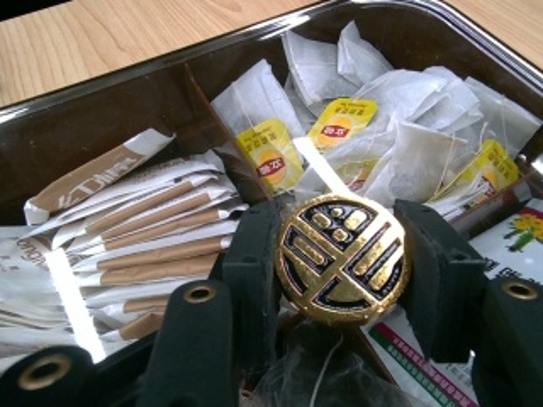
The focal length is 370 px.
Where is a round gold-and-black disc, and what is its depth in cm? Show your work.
Pixel: (341, 265)
Opposite edges: (341, 195), (341, 323)
Apparent span = 323 - 195 = 128 px
True span ~ 3.1 cm
Distance from the camera = focal length * true span / apparent span = 370 * 3.1 / 128 = 9.0 cm
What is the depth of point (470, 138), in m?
0.159
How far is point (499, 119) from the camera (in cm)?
16.5
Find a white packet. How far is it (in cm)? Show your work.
Pixel: (102, 172)
Opposite edges: (89, 161), (104, 188)
Apparent span = sqrt((104 - 89)**2 + (188 - 161)**2) = 31 px
True span ~ 1.3 cm
Distance from the camera = focal length * true span / apparent span = 370 * 1.3 / 31 = 15.5 cm
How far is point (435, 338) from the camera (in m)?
0.074
